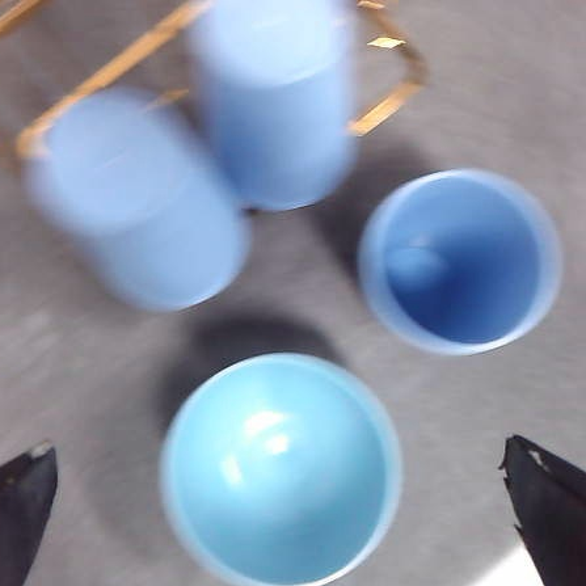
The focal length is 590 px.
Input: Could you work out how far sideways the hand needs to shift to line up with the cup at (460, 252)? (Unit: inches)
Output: About 4.0 in to the right.
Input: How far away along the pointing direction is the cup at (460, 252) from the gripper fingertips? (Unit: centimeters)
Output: The cup at (460, 252) is 22.7 cm ahead.
